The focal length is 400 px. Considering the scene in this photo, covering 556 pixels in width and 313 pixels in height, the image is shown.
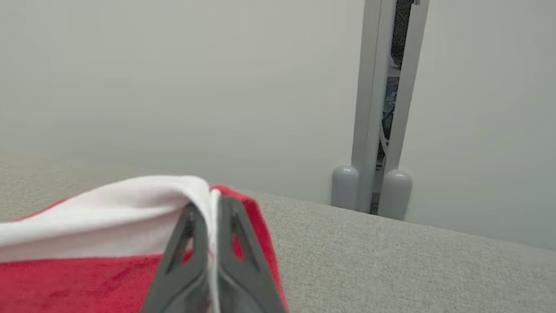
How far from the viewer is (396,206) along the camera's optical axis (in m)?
0.626

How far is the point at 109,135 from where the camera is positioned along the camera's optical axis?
29.44 inches

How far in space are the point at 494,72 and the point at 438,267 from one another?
306 millimetres

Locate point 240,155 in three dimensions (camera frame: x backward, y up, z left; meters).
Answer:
(-0.673, 0.002, 0.064)

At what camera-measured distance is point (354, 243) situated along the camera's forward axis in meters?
0.319

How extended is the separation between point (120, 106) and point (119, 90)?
0.101 ft

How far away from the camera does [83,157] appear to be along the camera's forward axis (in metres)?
0.795

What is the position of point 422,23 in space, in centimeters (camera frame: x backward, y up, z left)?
(-50.7, 15.4, -16.4)

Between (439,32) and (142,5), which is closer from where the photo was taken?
(439,32)

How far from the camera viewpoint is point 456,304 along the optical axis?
266mm

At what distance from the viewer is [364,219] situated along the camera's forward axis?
0.358m

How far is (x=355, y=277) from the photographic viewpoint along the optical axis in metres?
0.283

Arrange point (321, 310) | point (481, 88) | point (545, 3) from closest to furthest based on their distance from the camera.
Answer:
point (321, 310)
point (545, 3)
point (481, 88)

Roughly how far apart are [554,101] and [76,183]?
0.539m

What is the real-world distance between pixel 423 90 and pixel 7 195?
0.503m

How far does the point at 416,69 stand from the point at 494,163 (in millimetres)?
161

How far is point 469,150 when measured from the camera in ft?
1.862

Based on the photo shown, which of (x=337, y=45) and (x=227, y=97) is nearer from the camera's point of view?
(x=337, y=45)

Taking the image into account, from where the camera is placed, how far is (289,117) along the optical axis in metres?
0.613

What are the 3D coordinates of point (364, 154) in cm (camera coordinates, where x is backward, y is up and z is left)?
(-61.4, 0.2, -12.1)

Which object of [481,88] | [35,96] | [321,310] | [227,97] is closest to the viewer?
[321,310]

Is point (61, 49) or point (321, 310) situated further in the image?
point (61, 49)

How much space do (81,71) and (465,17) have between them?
0.589 metres
